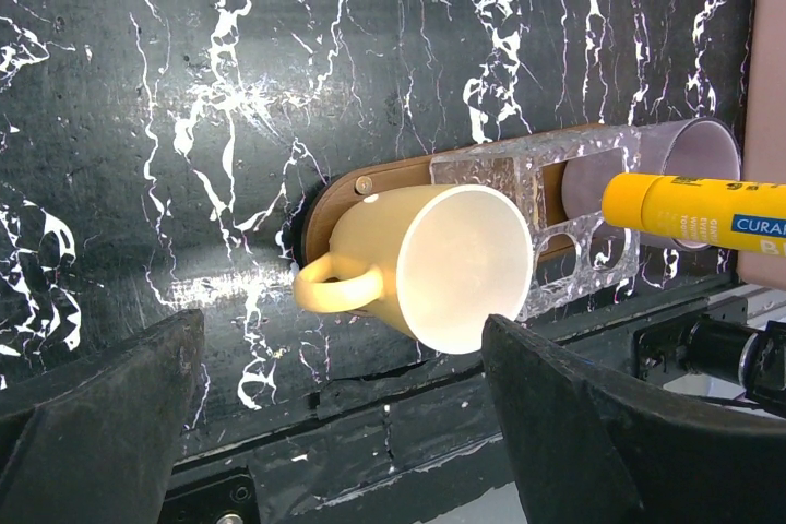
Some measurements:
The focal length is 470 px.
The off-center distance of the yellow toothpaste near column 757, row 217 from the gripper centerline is 7 inches to the right.
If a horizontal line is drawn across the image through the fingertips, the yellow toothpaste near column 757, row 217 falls above it.
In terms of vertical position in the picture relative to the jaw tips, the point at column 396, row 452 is further down.
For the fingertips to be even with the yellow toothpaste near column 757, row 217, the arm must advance 2 inches.
